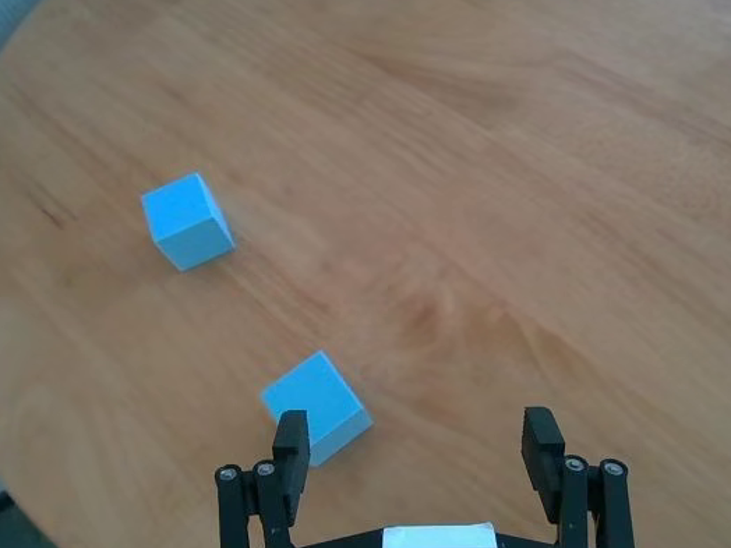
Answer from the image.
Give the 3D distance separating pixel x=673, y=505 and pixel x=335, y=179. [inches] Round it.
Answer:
8 in.
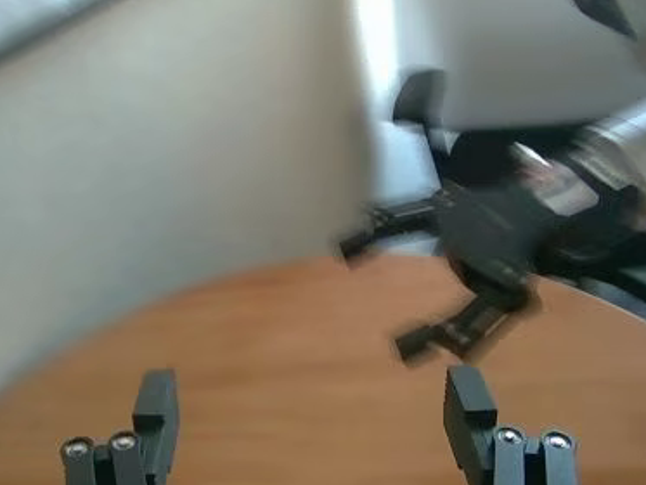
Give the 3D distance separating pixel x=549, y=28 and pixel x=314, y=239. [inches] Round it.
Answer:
24 in.
